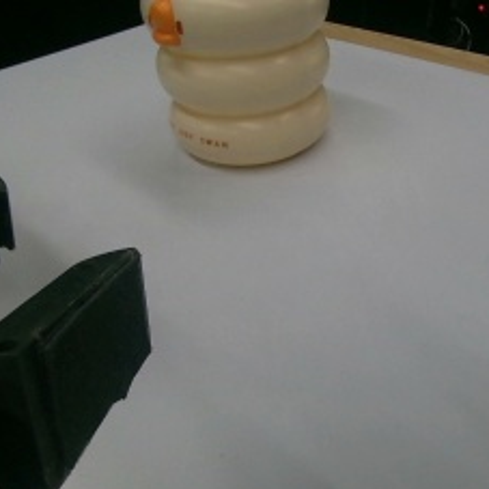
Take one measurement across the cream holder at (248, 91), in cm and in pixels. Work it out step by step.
True span ≈ 8.9 cm
Opposite edges: (162, 82), (322, 82)
Span in the image = 322 − 162 = 160 px
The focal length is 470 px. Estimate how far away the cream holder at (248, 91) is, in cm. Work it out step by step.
Distance from the camera = focal length × true span / span in the image = 470 × 8.9 / 160 = 26.1 cm
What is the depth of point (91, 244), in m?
0.23
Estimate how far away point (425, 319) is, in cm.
19.3
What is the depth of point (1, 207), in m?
0.13
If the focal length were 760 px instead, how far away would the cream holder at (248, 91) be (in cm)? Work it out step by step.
Distance from the camera = focal length × true span / span in the image = 760 × 8.9 / 160 = 42.3 cm
